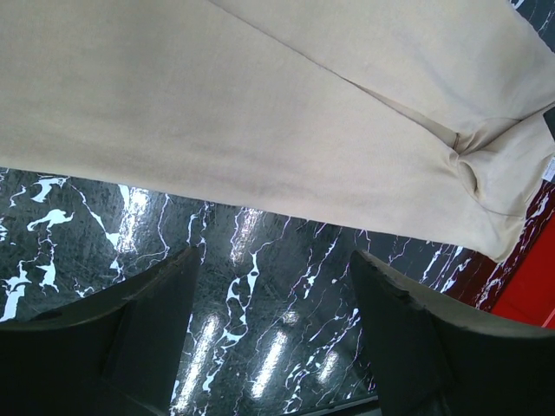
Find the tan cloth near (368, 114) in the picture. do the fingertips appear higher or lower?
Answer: Lower
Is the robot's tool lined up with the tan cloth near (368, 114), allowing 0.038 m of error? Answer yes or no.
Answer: No
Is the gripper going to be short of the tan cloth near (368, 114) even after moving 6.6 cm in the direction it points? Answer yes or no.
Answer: Yes
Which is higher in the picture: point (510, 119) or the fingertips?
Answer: Point (510, 119)
